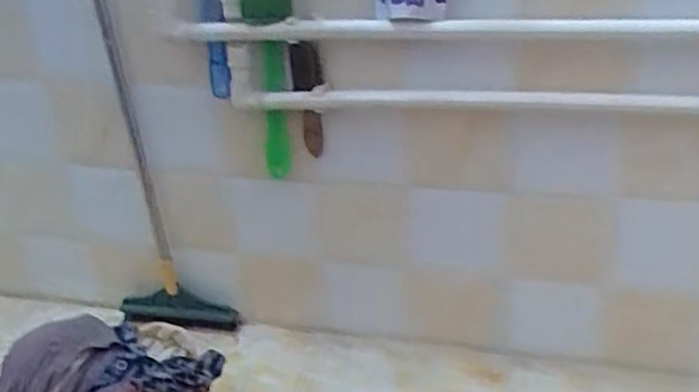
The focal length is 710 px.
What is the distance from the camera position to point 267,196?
1109 millimetres

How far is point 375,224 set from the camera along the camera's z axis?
1.10 meters

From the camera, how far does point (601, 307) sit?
43.39 inches

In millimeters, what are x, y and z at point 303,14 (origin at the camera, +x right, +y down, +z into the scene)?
(-65, -256, 998)

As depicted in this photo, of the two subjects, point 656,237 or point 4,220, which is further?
point 4,220

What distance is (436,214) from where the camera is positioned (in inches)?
41.75

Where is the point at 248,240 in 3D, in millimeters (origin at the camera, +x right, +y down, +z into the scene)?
(-168, 75, 1173)

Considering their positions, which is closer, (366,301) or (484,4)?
(484,4)

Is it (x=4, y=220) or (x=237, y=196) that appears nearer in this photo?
(x=237, y=196)

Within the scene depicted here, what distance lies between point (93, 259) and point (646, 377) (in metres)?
0.93

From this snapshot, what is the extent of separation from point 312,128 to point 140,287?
46.7 centimetres

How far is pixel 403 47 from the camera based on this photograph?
919 mm

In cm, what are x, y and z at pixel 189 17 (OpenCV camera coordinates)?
(-22.2, -24.8, 98.0)

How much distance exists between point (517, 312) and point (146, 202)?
0.64 meters

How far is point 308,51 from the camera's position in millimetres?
966

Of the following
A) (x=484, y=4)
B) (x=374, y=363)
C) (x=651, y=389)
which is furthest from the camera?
(x=374, y=363)

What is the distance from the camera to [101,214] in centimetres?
120.2

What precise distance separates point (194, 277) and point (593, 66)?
2.397 feet

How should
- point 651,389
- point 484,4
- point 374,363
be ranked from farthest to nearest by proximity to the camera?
point 374,363, point 651,389, point 484,4

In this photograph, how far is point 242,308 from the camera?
48.37 inches

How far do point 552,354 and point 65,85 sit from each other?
893mm

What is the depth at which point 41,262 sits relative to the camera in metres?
1.27

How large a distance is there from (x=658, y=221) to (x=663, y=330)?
210mm
